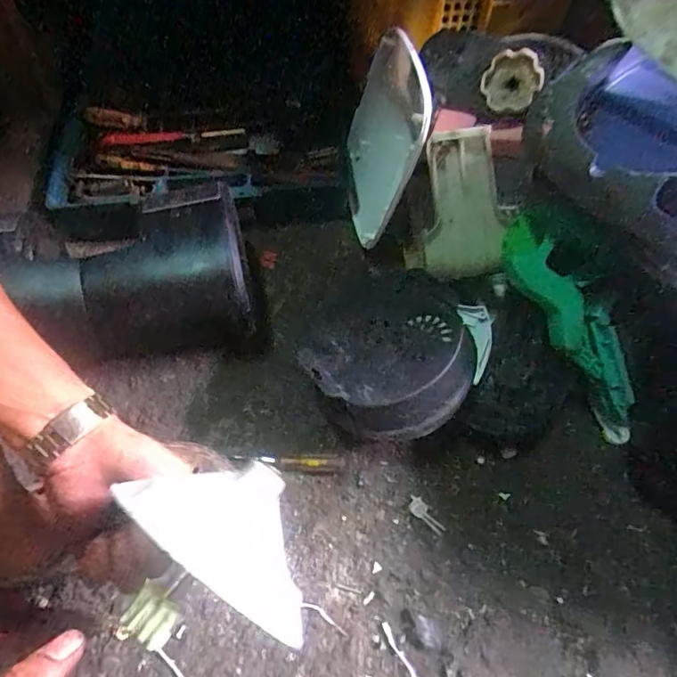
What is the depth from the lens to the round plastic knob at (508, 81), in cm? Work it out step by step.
Edges: (511, 48), (511, 114)
True size parallel to the image plane ≈ 6.5 cm
Apparent size = 114 - 48 = 66 px
Focal length ≈ 510 px
Depth = focal length * true size / apparent size = 510 * 6.5 / 66 = 50.2 cm
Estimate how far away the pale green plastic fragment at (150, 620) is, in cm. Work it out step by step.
Edges: (175, 582), (149, 651)
True size parallel to the image plane ≈ 3.9 cm
Apparent size = sqrt((175 - 149)^2 + (651 - 582)^2) = 74 px
Depth = focal length * true size / apparent size = 510 * 3.9 / 74 = 26.9 cm
